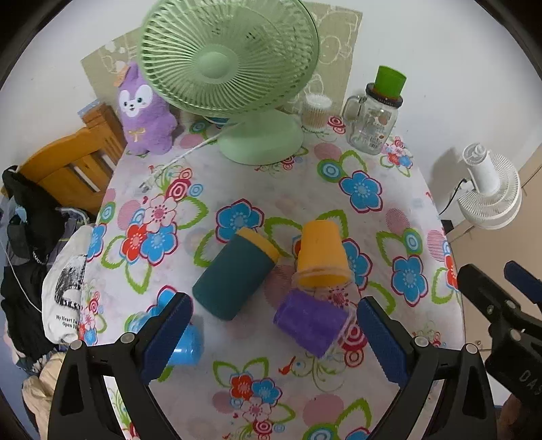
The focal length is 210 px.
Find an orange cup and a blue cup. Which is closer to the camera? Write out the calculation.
Orange cup: at (320, 255), depth ≈ 23.2 cm
Blue cup: at (186, 343), depth ≈ 20.2 cm
Comparison: 20.2 < 23.2
Answer: blue cup
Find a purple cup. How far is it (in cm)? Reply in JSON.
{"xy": [310, 321], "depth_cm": 20.6}
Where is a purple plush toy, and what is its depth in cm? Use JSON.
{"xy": [144, 112], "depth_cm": 29.6}
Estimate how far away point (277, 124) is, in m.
0.384
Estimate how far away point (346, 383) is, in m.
0.222
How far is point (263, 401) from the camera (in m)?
0.215
